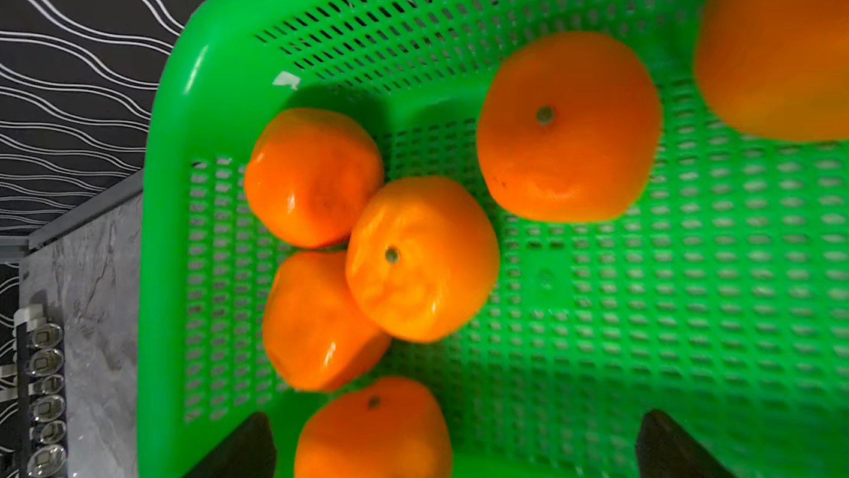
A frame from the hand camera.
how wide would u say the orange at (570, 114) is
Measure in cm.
~6.9 centimeters.

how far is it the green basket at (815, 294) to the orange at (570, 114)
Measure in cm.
~11.5 centimeters.

